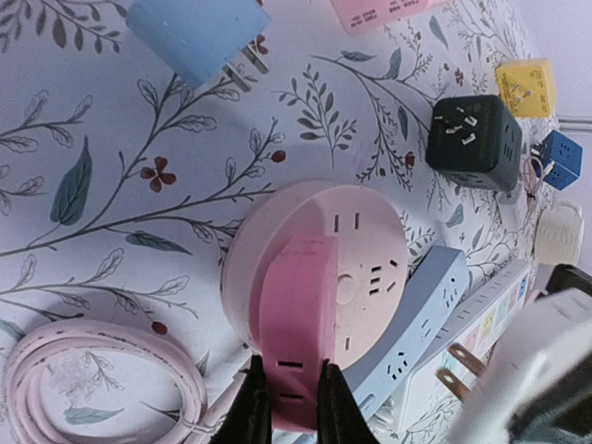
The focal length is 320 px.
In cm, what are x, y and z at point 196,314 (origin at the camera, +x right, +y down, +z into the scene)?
(-4.5, 4.5, 13.9)

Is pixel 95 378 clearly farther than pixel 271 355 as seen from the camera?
Yes

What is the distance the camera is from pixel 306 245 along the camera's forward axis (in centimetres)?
10.5

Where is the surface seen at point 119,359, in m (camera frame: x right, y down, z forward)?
(-0.080, 0.065, 0.120)

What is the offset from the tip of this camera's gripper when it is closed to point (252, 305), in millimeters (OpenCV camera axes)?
(-17, -16, 32)

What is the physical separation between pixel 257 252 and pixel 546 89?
0.337 m

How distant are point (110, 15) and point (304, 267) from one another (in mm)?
125

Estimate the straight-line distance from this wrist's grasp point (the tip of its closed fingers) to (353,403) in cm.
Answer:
3.1

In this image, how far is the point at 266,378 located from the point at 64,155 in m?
0.108

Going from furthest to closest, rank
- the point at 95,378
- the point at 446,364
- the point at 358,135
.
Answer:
the point at 446,364 → the point at 358,135 → the point at 95,378

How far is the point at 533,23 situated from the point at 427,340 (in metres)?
0.524

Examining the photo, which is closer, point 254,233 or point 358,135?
point 254,233

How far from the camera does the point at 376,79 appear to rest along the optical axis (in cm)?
17.9

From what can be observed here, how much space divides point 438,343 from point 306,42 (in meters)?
0.239

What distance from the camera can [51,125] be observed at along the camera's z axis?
9.3 centimetres

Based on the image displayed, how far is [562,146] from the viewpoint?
0.333 meters

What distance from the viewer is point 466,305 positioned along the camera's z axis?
0.275 metres

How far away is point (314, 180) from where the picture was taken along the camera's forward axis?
0.164 meters

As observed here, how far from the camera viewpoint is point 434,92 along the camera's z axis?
0.214 metres

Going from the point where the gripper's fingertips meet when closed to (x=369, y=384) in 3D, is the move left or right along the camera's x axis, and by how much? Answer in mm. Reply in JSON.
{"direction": "right", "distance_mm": 48}

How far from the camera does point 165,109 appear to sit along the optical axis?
11.8 centimetres

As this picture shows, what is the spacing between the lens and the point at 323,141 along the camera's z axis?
163 mm

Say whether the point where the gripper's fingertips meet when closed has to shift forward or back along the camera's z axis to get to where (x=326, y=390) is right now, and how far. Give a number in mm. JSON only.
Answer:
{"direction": "back", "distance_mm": 19}

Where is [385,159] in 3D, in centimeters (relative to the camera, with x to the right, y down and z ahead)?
(5.8, -3.7, 19.2)

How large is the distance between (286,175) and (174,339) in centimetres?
9.7

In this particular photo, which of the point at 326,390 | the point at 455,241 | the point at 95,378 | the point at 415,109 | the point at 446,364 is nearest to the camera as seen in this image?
the point at 326,390

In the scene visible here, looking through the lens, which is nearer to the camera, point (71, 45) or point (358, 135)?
point (71, 45)
